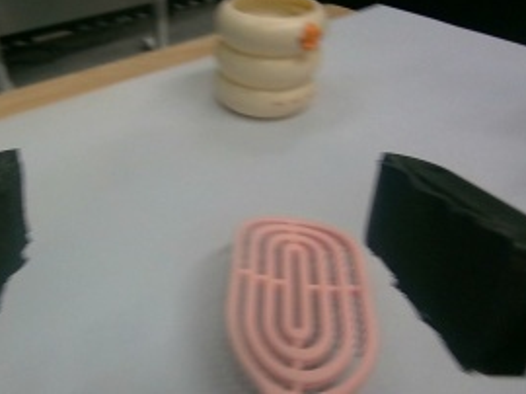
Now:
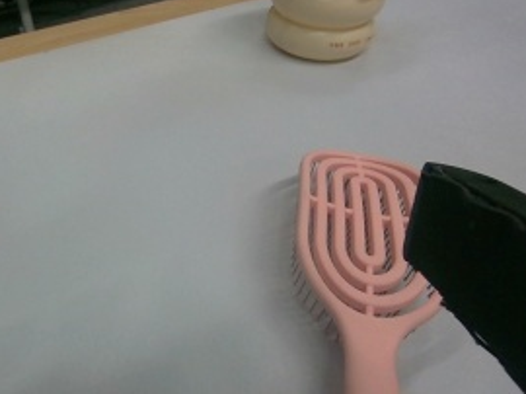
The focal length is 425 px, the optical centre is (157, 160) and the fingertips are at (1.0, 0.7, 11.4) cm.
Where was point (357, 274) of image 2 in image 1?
[285, 349]
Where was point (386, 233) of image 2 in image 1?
[315, 303]
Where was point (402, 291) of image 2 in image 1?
[330, 363]
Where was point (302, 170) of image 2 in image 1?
[236, 240]
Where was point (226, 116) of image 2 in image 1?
[174, 180]
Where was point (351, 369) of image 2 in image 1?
out of view
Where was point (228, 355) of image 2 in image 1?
out of view
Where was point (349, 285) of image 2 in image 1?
[277, 362]
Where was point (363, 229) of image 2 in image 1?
[292, 300]
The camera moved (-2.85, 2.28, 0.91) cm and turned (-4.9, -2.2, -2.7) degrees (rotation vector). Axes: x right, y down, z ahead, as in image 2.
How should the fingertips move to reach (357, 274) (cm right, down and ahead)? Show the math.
Same point in image 1: (285, 349)
Lens distortion: small
With the camera's turn undone = (285, 349) rotated by (4.9, 2.2, 2.7) degrees = (290, 315)
Disparity in x = 290 - 357 = -67 px
Pixels from centre = 290 - 157 = 133 px
Depth = (focal length * move right - pixels from centre * move ahead) / disparity = (425 * (-2.85) - 133 * 0.91) / (-67) = (-1211.25 - 121.03) / (-67) = -1332.28 / (-67) = 19.9 cm
Right of the camera = (x - centre x) * depth / focal length = (357 - 157) * 19.9 / 425 = 9.4 cm
Down from the camera = (y - centre y) * depth / focal length = (274 - 160) * 19.9 / 425 = 5.3 cm
Offset = (right, down, depth) - fingertips = (9.4, 5.3, 19.9) - (1.0, 0.7, 11.4) = (8.4, 4.6, 8.5) cm
If I closed now, would that point be between the fingertips? no
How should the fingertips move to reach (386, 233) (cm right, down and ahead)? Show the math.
Same point in image 1: (315, 303)
Lens distortion: small
With the camera's turn undone = (315, 303) rotated by (4.9, 2.2, 2.7) degrees = (324, 273)
Disparity in x = 324 - 386 = -62 px
Pixels from centre = 324 - 157 = 167 px
Depth = (focal length * move right - pixels from centre * move ahead) / disparity = (425 * (-2.85) - 167 * 0.91) / (-62) = (-1211.25 - 151.97) / (-62) = -1363.22 / (-62) = 22.0 cm
Right of the camera = (x - centre x) * depth / focal length = (386 - 157) * 22.0 / 425 = 11.9 cm
Down from the camera = (y - centre y) * depth / focal length = (233 - 160) * 22.0 / 425 = 3.8 cm
Offset = (right, down, depth) - fingertips = (11.9, 3.8, 22.0) - (1.0, 0.7, 11.4) = (10.9, 3.1, 10.6) cm
If I closed now, would that point be between the fingertips? no
